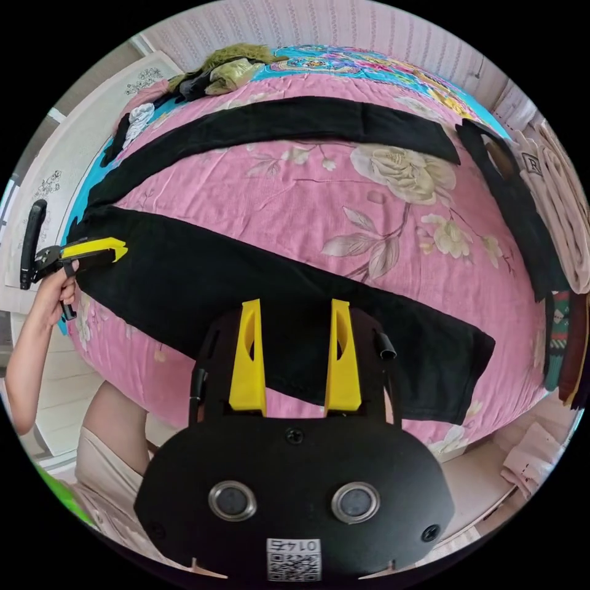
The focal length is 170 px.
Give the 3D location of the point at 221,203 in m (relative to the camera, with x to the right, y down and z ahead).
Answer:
(-0.109, -0.150, 0.229)

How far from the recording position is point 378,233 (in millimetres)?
197

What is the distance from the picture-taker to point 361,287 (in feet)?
0.624

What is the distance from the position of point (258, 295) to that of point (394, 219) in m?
0.209

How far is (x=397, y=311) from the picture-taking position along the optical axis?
0.181m

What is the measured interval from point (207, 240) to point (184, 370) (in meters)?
0.188

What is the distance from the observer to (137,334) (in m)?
0.227

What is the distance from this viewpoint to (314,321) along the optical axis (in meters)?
0.191

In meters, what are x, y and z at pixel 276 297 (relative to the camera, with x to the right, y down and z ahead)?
(-0.018, -0.004, 0.198)

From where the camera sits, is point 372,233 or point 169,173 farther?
point 169,173

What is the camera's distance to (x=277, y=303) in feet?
0.647

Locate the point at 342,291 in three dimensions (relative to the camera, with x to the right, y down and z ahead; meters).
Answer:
(0.058, -0.011, 0.192)

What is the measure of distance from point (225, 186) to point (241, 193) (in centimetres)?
3.8

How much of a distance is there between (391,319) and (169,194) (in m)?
0.424

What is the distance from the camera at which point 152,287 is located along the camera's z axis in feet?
0.704

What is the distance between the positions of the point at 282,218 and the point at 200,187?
0.575 feet

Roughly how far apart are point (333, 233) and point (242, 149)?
24.9 cm

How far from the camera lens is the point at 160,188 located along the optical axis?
0.251m

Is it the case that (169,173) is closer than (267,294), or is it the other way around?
(267,294)

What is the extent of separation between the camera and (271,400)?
0.195 meters
